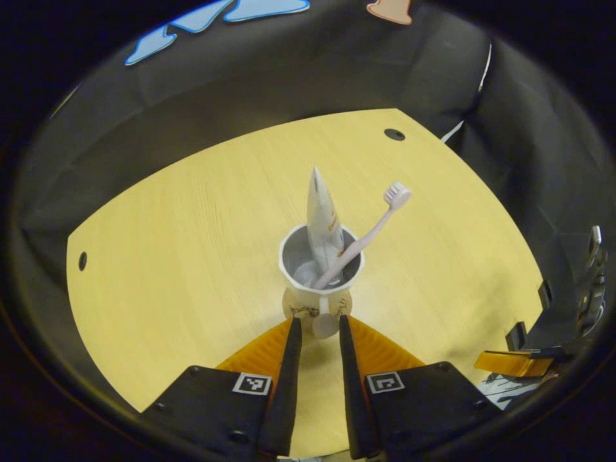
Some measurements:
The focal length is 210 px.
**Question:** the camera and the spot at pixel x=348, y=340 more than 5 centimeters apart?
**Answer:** yes

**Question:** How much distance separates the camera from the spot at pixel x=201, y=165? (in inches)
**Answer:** That's 12.6 inches.

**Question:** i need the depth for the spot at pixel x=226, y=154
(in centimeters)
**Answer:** Roughly 32.9 centimeters from the viewpoint.

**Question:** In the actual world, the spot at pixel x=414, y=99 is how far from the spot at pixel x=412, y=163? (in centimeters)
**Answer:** About 26.3 centimeters.

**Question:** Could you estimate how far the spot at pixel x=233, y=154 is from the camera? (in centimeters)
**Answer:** Close to 32.8 centimeters.

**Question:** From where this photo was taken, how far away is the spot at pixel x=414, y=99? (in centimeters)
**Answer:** The depth is 36.0 centimeters.

